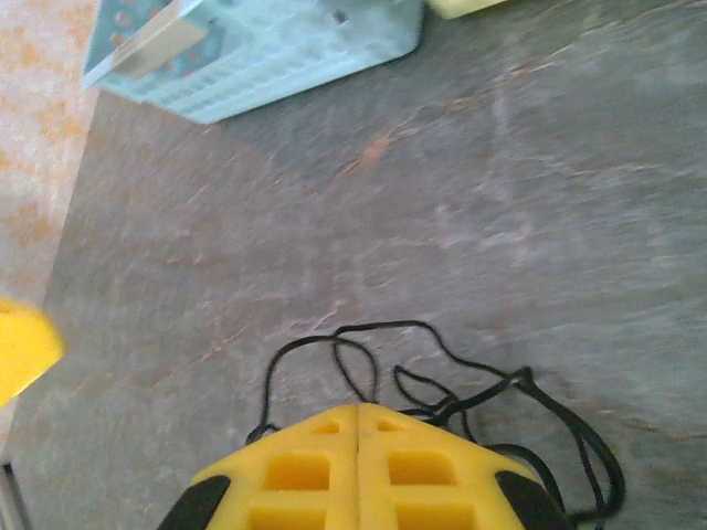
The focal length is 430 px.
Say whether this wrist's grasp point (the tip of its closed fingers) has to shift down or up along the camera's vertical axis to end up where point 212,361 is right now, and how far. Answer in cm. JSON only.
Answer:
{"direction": "down", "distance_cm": 2.5}

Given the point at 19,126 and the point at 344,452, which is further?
the point at 19,126

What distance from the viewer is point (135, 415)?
12.39 inches

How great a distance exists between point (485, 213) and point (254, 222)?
0.15 meters

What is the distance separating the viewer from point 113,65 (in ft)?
0.71

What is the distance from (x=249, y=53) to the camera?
20.4 cm

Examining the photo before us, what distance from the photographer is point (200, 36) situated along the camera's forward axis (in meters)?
0.18

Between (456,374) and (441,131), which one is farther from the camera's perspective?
(441,131)

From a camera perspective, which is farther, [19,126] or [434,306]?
[19,126]

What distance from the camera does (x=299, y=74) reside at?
0.22 metres

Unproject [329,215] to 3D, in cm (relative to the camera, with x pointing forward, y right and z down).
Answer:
(21.1, -1.4, -2.2)

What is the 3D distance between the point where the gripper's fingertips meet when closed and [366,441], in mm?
20

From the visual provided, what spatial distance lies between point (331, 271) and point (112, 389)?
263mm

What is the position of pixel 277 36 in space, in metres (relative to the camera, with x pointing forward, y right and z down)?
(0.189, -0.035, -0.099)

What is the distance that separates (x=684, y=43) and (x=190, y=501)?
163 millimetres

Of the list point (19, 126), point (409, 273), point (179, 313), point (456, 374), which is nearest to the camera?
point (456, 374)

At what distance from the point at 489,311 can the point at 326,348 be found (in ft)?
0.26

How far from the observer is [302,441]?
2.93 inches

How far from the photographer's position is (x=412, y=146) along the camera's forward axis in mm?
184

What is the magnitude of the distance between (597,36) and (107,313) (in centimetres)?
41.7

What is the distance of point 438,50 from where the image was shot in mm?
185

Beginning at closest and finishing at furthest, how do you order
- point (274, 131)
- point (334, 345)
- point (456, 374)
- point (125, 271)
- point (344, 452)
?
point (344, 452) → point (456, 374) → point (334, 345) → point (274, 131) → point (125, 271)

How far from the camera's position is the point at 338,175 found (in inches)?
8.40

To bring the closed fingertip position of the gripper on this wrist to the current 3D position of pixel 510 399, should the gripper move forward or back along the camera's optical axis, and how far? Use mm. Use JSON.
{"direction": "forward", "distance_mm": 42}

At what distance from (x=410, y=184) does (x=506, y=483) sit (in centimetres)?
13.6

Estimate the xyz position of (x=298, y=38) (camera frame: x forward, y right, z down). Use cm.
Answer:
(18.8, -2.6, -9.8)

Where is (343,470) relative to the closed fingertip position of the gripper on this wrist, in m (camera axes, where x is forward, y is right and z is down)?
(-0.028, -0.003, -0.003)
